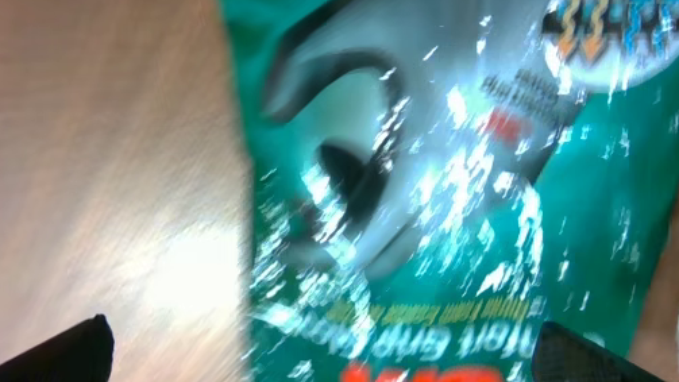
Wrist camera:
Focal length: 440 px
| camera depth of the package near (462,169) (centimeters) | 13 |
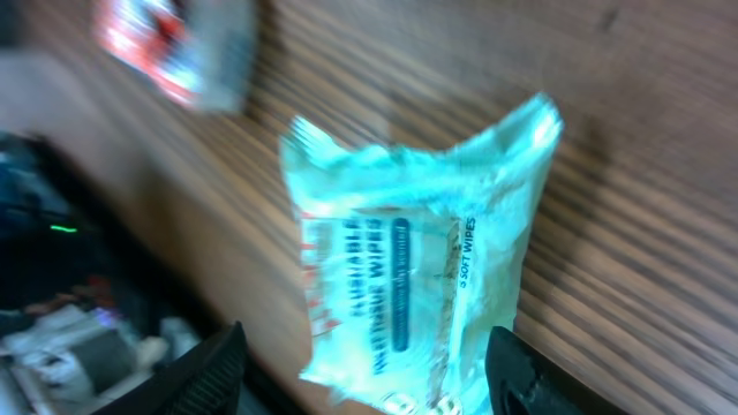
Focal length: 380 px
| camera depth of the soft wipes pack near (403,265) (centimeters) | 11 |
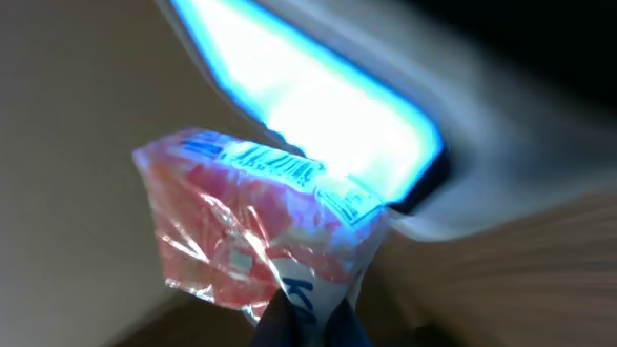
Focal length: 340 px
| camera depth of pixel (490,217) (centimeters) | 19 |
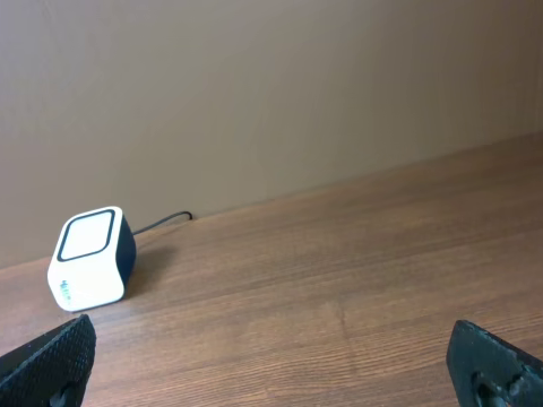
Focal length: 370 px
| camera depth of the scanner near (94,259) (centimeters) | 45 |
